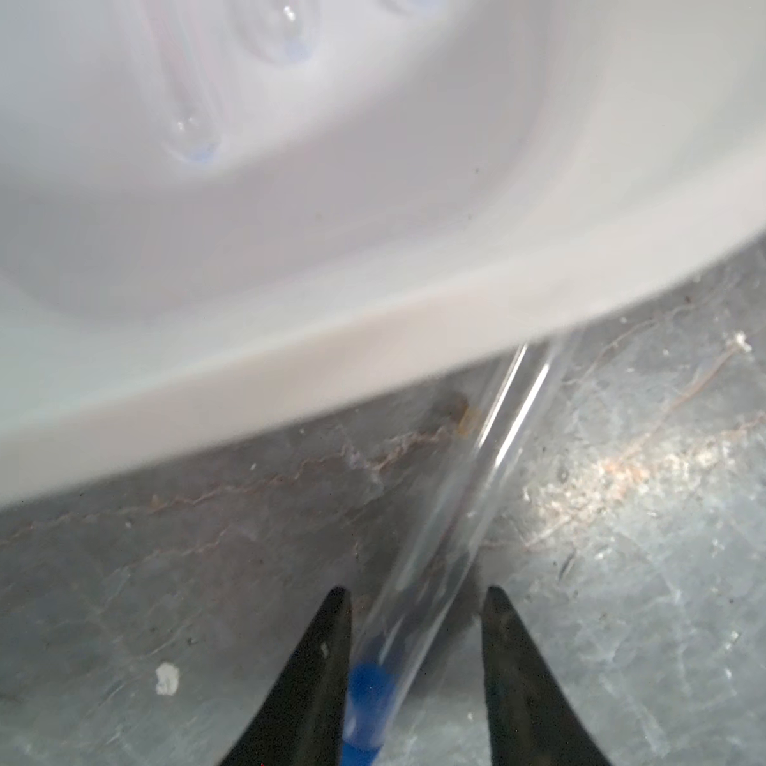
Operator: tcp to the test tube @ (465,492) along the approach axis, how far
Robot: 1.3 cm
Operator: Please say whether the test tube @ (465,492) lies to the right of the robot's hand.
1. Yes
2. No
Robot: 1. Yes
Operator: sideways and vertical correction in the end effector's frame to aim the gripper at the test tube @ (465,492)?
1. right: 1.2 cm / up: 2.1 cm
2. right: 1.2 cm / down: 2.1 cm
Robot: 1. right: 1.2 cm / up: 2.1 cm
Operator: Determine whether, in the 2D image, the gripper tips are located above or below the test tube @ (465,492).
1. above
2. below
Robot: 2. below
